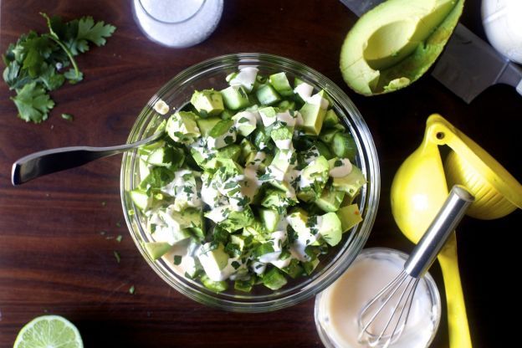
Taking depth into account, what's the distance between the whisk handle at pixel (438, 231) and the chopped avocado cube at pixel (314, 176) in inches?

Approximately 4.0 inches

Can you tell how far the chopped avocado cube at pixel (314, 176) is from the camera in inches?

Approximately 25.7 inches

depth from camera for the glass bowl at pixel (218, 81)
(Unit: inches)

Approximately 28.9 inches

I'm wondering how far the green salad at pixel (249, 182) is from the glass bowl at pixel (218, 81). (Unit: inches)

Approximately 4.5 inches

Give the depth of the fork handle at pixel (55, 161) relative to the camera. (Unit: inches)

Approximately 25.6 inches

The whisk handle at pixel (438, 231) is how far from the camera in inches?

Approximately 26.0 inches

How far off is pixel (309, 212) from whoever took this picture in inches?

Approximately 26.7 inches

Checking: how far is the green salad from my camera right now in inches?

Approximately 26.1 inches

